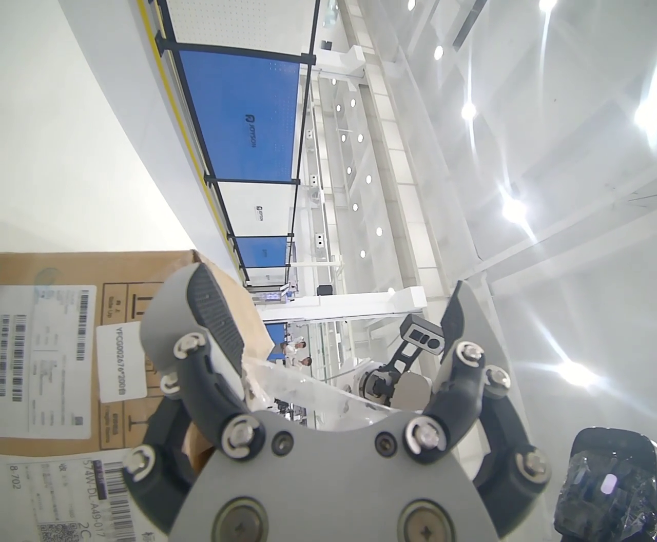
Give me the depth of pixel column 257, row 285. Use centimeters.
591.8 cm
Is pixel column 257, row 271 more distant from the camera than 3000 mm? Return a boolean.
true
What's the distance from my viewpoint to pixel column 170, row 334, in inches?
3.1 in
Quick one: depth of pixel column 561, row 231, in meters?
3.374 m
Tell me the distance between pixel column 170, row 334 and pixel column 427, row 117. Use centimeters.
677.3 cm
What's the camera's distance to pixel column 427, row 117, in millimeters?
5459 mm
